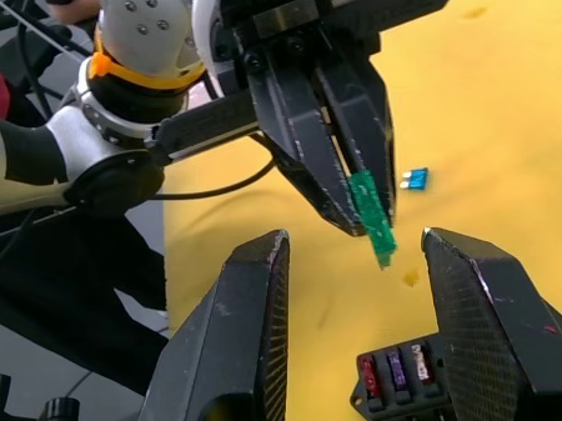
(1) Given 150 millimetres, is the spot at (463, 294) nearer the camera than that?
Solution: Yes.
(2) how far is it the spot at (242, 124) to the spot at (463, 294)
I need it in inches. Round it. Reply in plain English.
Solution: The distance separating the spot at (242, 124) and the spot at (463, 294) is roughly 4 inches.
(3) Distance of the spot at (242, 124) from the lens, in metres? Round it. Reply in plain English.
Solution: The z-distance from the camera to the spot at (242, 124) is 0.16 metres.
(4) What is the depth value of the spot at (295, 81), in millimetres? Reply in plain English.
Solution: The distance from the camera to the spot at (295, 81) is 138 millimetres.
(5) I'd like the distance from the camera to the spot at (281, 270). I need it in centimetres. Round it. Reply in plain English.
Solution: From the viewpoint of this photo, the spot at (281, 270) is 8 centimetres away.
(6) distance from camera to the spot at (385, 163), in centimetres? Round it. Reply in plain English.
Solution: Along the camera's viewing axis, the spot at (385, 163) is 11 centimetres out.
